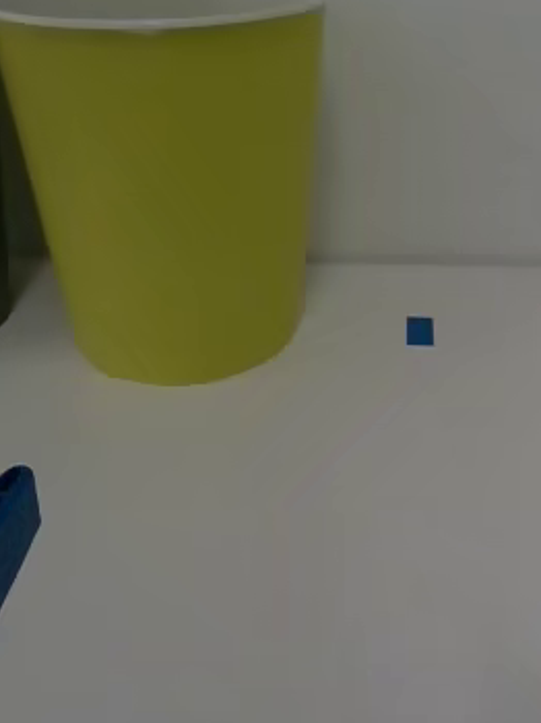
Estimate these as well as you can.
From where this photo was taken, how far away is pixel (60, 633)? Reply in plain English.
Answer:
Depth: 38.4 centimetres.
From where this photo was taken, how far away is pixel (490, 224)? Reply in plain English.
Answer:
Depth: 61.9 centimetres.
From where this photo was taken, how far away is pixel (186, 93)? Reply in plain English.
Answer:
Depth: 40.6 centimetres.
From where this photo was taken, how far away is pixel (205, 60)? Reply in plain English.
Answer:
Depth: 39.5 centimetres.
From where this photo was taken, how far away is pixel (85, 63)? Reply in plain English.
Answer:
Depth: 40.5 centimetres.
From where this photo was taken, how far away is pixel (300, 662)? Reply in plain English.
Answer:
Depth: 35.4 centimetres.
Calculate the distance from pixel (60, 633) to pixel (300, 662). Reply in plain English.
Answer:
That's roughly 10.9 centimetres.
